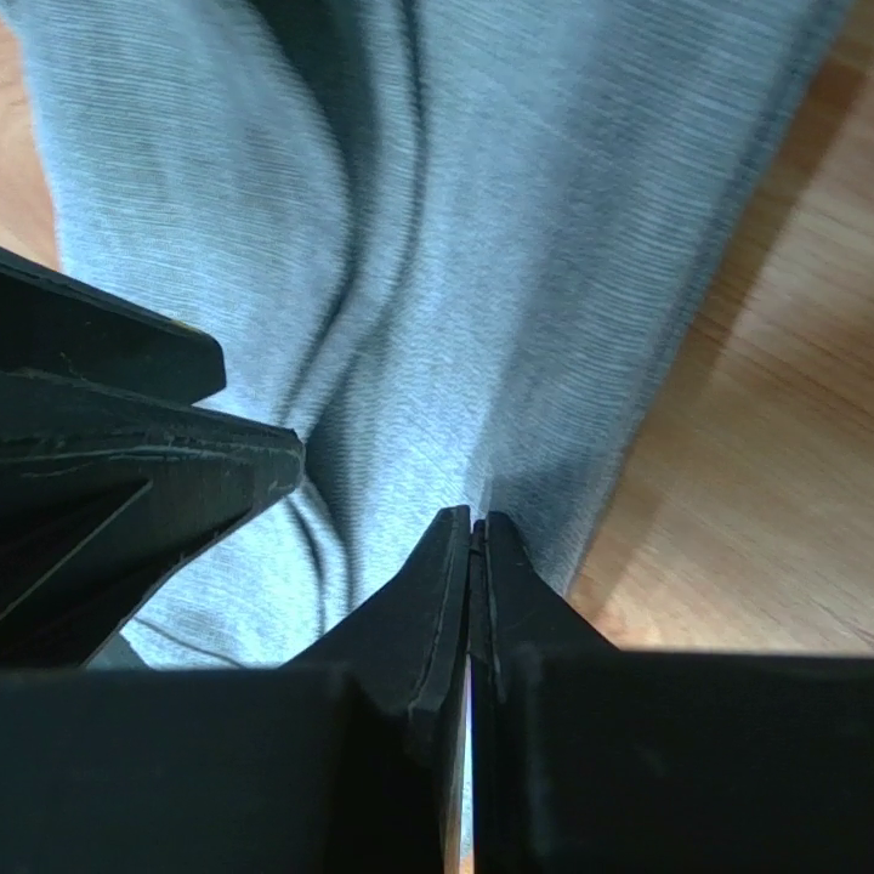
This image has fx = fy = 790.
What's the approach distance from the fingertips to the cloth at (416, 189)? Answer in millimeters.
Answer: 41 millimeters
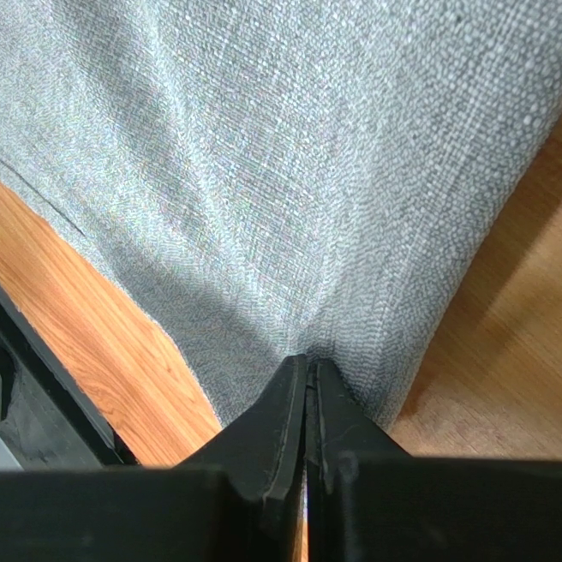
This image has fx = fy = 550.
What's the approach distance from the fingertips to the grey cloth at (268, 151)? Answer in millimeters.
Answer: 32 millimeters
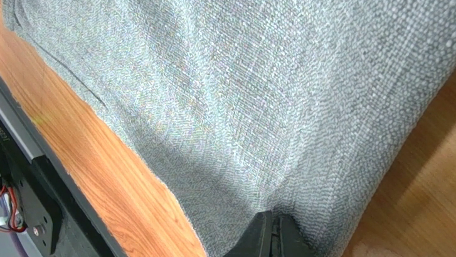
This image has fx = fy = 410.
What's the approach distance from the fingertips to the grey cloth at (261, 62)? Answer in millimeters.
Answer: 32 millimeters
